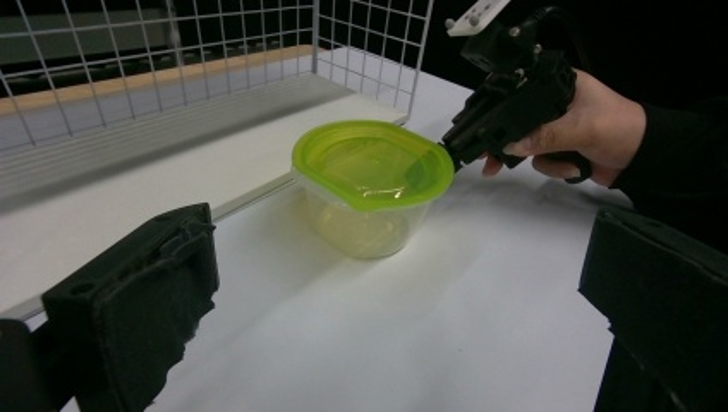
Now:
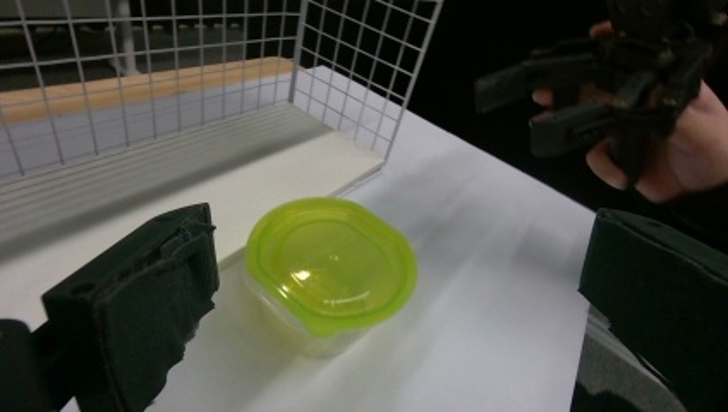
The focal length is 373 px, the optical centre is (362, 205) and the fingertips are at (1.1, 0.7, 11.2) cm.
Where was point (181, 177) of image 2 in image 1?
[209, 132]
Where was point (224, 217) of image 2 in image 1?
[251, 160]
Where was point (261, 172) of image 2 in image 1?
[286, 126]
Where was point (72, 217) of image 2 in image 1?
[110, 164]
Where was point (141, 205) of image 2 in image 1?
[172, 154]
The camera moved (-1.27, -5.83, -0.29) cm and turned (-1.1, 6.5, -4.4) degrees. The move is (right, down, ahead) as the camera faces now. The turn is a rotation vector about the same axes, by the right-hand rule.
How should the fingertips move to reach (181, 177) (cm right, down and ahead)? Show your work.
Match in image 1: (209, 132)
Lens distortion: small
Without the rotation = (209, 132) rotated by (1.1, -6.5, 4.4) degrees = (163, 106)
Disparity in y = 106 − 177 = -71 px
Pixels from centre = 106 − 205 = -99 px
Depth = (focal length × move down − pixels from centre × move ahead) ÷ disparity = (373 × (-5.83) − (-99) × (-0.29)) ÷ (-71) = (-2174.59 − 28.71) ÷ (-71) = -2203.3 ÷ (-71) = 31.0 cm
Right of the camera ≈ -15.2 cm
Down from the camera ≈ -2.3 cm
Offset = (right, down, depth) − fingertips = (-15.2, -2.3, 31.0) − (1.1, 0.7, 11.2) = (-16.3, -3.0, 19.8) cm
Between the fingers? no
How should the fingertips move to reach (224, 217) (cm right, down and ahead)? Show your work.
Match in image 1: (251, 160)
Lens distortion: small
Without the rotation = (251, 160) rotated by (1.1, -6.5, 4.4) degrees = (207, 140)
Disparity in y = 140 − 217 = -77 px
Pixels from centre = 140 − 205 = -65 px
Depth = (focal length × move down − pixels from centre × move ahead) ÷ disparity = (373 × (-5.83) − (-65) × (-0.29)) ÷ (-77) = (-2174.59 − 18.85) ÷ (-77) = -2193.44 ÷ (-77) = 28.5 cm
Right of the camera = (x − centre x) × depth ÷ focal length = (224 − 362) × 28.5 ÷ 373 = -10.5 cm
Down from the camera = (y − centre y) × depth ÷ focal length = (217 − 205) × 28.5 ÷ 373 = 0.9 cm
Offset = (right, down, depth) − fingertips = (-10.5, 0.9, 28.5) − (1.1, 0.7, 11.2) = (-11.6, 0.2, 17.3) cm
Between the fingers? no
